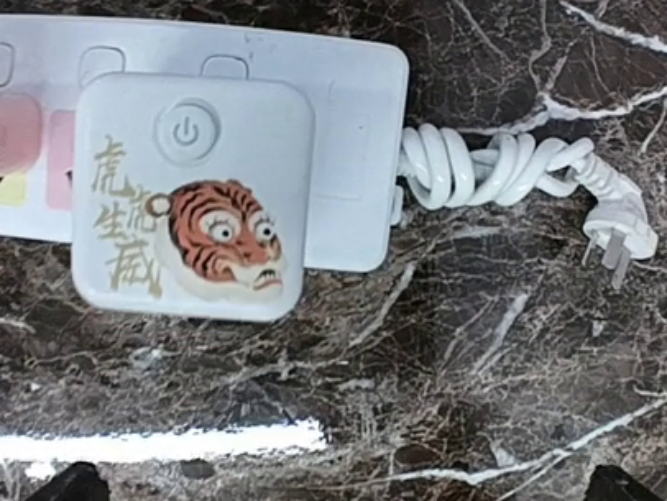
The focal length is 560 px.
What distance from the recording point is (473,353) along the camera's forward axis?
23.8cm

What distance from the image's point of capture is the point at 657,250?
23.9cm

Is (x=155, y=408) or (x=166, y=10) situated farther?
(x=155, y=408)

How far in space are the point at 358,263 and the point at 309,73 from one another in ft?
0.22

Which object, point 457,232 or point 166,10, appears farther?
point 457,232

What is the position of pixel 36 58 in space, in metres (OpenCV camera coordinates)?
(-0.101, -0.064, 0.166)

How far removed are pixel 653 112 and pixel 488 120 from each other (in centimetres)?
8.6

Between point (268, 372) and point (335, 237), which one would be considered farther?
point (268, 372)

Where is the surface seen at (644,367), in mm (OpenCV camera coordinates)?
(157, 61, 252)

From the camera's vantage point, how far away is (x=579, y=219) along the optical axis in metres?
0.23

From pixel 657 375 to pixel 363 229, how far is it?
0.18 metres

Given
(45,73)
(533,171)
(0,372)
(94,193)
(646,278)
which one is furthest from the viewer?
(646,278)

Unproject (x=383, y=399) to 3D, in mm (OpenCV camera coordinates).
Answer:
(21, 65, 237)

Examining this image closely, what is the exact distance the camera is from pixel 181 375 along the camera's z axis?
225 mm

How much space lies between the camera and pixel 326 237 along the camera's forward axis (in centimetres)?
18.8

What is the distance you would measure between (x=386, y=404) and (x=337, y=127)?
0.12 m

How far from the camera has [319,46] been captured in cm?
17.7

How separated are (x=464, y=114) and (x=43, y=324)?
0.636 ft

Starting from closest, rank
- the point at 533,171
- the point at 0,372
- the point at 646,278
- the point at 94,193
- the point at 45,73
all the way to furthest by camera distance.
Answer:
the point at 94,193 < the point at 45,73 < the point at 533,171 < the point at 0,372 < the point at 646,278

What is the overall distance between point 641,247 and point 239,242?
17.0 centimetres

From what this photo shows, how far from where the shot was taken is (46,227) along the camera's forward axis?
0.586ft

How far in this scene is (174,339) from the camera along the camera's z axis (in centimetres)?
22.1

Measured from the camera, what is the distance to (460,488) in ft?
0.83
